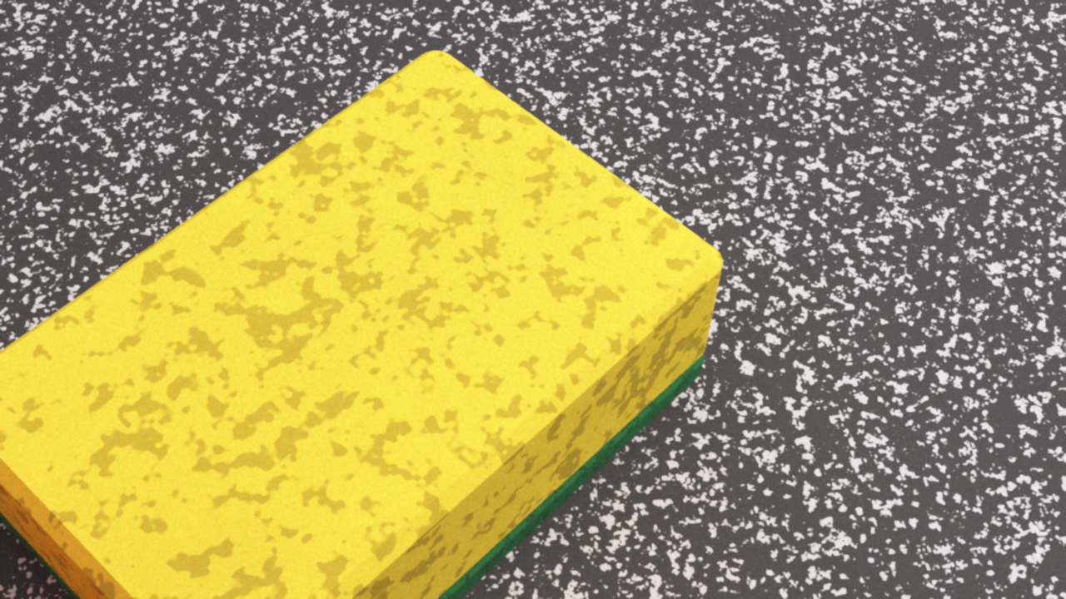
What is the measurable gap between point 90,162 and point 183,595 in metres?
0.112

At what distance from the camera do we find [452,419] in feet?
0.696

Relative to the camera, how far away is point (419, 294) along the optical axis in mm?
224

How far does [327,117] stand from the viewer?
0.289 meters

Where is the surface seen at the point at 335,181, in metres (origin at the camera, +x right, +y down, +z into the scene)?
(-0.031, -0.018, 0.237)

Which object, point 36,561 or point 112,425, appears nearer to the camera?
point 112,425

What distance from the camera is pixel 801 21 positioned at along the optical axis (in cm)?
30.6

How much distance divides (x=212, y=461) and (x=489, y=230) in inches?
2.17

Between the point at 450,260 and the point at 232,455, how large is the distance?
44mm

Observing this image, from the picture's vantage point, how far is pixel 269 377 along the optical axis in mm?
216

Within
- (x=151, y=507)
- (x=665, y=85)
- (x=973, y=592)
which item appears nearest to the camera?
(x=151, y=507)

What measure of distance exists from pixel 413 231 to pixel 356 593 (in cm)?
5.9

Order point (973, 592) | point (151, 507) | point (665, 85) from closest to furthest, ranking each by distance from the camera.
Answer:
point (151, 507), point (973, 592), point (665, 85)

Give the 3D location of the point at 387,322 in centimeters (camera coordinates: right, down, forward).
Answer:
(-2.1, 0.3, 22.1)

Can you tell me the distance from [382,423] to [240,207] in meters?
0.045

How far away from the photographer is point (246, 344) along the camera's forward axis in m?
0.219

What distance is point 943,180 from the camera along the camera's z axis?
28.2 cm

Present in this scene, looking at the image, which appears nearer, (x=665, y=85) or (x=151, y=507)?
(x=151, y=507)

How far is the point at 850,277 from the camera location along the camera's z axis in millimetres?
269

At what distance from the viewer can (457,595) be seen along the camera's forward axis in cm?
22.9

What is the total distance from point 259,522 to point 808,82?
149mm

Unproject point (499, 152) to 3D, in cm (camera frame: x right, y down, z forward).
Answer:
(-0.5, -2.3, 24.1)

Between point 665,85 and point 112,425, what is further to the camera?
point 665,85
